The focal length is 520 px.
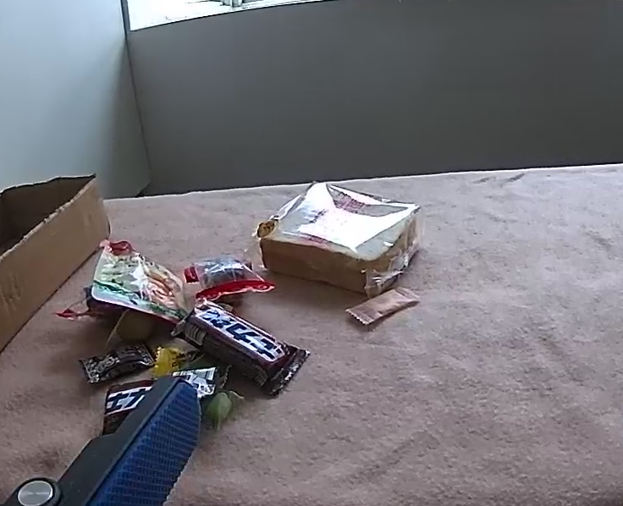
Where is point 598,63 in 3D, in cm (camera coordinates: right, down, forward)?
(53.3, -36.6, 83.4)

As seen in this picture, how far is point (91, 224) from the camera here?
48.5 cm

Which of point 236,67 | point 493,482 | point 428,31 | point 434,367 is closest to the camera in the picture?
point 493,482

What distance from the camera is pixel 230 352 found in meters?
0.30

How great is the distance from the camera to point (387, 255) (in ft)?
1.19

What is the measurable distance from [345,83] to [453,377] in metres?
0.76

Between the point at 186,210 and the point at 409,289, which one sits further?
the point at 186,210

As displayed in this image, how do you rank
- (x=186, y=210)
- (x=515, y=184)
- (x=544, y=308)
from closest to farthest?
(x=544, y=308) < (x=515, y=184) < (x=186, y=210)

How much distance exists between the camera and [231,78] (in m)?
0.95

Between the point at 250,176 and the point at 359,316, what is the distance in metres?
0.75

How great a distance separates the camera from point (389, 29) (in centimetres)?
87.3

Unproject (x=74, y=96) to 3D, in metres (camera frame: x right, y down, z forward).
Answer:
(-0.410, -0.254, 0.788)

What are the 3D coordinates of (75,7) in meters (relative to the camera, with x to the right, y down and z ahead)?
(-0.423, -0.406, 0.759)

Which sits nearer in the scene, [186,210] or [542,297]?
[542,297]

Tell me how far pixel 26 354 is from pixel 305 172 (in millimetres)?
740

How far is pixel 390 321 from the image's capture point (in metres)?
0.34

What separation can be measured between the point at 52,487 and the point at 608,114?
1.06 metres

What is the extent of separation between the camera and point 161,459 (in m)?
0.10

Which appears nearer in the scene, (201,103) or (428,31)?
(428,31)

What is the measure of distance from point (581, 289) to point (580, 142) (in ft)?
2.37

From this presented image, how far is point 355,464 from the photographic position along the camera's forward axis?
0.24m

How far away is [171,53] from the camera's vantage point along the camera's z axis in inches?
37.32

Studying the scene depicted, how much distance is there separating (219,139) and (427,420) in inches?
33.73
